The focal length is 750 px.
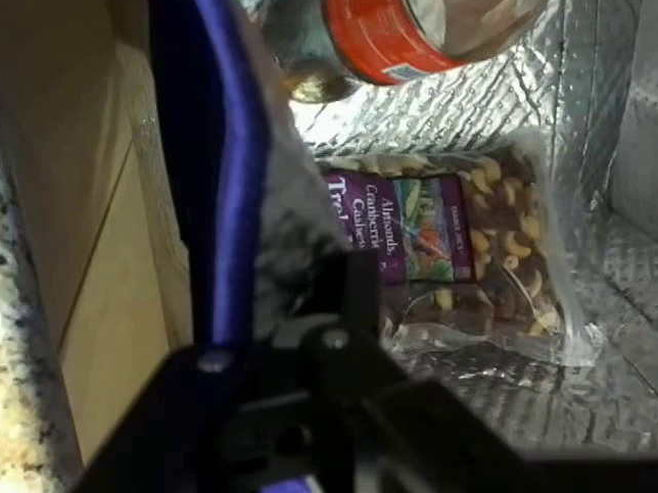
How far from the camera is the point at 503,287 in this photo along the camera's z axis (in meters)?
0.43

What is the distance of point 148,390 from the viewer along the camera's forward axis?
11.2 cm

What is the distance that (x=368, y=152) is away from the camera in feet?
1.53

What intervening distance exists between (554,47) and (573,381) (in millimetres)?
214

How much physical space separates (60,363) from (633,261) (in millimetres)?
344

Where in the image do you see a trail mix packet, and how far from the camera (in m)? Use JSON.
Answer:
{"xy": [455, 246], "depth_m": 0.432}

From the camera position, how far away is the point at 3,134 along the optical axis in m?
0.26

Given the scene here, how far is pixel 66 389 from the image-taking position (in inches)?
11.67

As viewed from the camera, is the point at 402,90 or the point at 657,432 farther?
the point at 402,90

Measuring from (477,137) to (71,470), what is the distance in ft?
1.01

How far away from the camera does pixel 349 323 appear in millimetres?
131

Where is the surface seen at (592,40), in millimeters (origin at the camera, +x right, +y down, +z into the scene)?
(172, -135, 472)

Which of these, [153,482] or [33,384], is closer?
[153,482]

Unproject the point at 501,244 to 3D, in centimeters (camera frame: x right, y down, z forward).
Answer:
(10.2, -0.1, 43.6)

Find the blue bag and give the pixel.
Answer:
[235,104]

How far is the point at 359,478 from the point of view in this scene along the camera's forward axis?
0.338 feet

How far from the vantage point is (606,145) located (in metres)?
0.49

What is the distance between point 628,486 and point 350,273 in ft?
0.24

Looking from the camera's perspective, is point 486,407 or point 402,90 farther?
point 402,90
